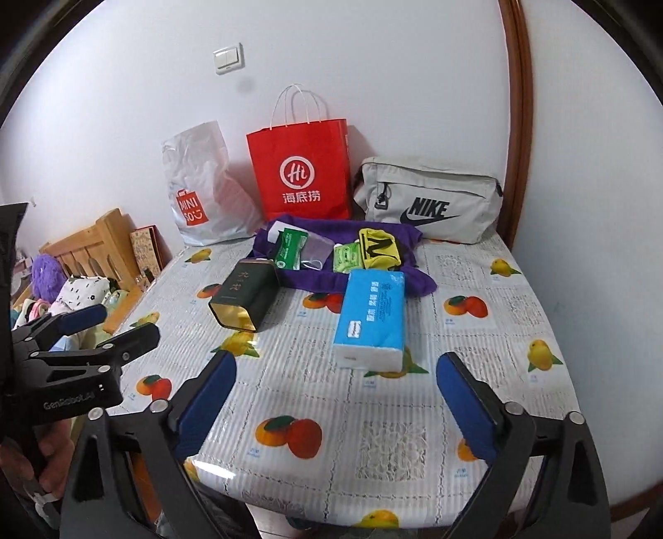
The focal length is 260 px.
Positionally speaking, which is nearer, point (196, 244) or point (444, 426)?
point (444, 426)

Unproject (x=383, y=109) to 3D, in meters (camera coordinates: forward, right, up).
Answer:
(0.552, 0.121, 0.454)

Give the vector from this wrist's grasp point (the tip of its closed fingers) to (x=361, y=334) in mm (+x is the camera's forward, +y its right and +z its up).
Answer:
(183, 29, -29)

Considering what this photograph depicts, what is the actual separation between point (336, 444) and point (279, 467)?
0.239 feet

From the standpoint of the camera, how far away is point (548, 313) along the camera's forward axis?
19.46 inches

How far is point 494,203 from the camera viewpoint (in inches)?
21.19

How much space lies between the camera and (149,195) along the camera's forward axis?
0.74 m

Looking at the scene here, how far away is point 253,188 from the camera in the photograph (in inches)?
28.04

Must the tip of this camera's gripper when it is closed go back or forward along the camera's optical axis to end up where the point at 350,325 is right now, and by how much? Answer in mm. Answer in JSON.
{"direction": "forward", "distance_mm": 197}

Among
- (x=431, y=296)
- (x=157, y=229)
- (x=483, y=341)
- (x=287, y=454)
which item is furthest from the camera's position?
(x=157, y=229)

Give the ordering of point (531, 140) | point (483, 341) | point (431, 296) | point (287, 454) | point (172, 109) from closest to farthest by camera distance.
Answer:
point (287, 454) → point (483, 341) → point (431, 296) → point (531, 140) → point (172, 109)

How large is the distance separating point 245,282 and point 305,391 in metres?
0.20

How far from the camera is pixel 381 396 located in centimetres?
30.0

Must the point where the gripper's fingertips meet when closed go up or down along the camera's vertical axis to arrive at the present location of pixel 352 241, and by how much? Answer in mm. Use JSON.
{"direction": "up", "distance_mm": 130}

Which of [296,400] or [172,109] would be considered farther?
[172,109]

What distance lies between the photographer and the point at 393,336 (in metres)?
0.31

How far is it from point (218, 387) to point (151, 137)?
954 mm

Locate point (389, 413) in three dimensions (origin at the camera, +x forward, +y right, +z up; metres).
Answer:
(0.281, 0.064, -0.162)

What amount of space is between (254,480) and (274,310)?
0.938ft

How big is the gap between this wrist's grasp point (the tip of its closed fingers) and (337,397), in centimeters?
20.9

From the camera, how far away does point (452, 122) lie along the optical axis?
0.55 meters

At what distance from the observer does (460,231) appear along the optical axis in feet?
1.79

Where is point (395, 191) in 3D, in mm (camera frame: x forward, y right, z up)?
(550, 135, 207)

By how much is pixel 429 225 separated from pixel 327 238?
9.65 inches

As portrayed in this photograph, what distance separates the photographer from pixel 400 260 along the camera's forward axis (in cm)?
46.5

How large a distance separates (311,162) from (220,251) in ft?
1.07

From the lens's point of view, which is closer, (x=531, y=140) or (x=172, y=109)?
(x=531, y=140)
